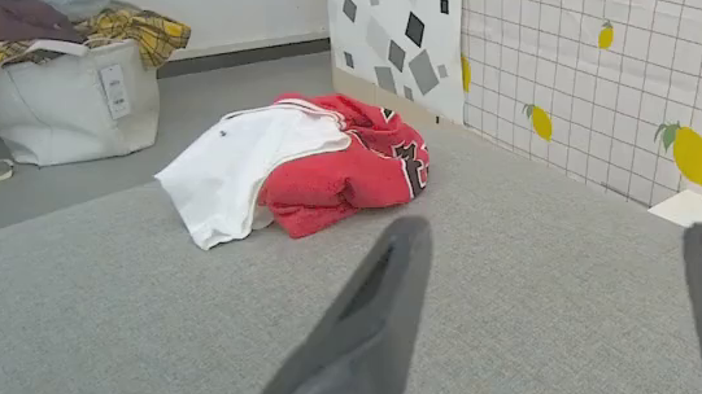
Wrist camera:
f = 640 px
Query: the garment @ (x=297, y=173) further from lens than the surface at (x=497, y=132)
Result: No.
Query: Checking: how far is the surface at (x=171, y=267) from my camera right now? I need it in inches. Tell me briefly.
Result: The surface at (x=171, y=267) sits 18.3 in from the camera.
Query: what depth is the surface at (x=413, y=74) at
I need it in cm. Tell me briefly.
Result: In this image, the depth of the surface at (x=413, y=74) is roughly 152.7 cm.
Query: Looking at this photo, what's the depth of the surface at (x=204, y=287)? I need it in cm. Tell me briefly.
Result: Measured from the camera, the surface at (x=204, y=287) is 43.8 cm away.
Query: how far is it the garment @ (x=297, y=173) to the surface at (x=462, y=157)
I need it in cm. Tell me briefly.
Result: A straight line from the garment @ (x=297, y=173) to the surface at (x=462, y=157) would be 19.1 cm long.
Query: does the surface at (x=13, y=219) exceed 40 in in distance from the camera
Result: Yes.
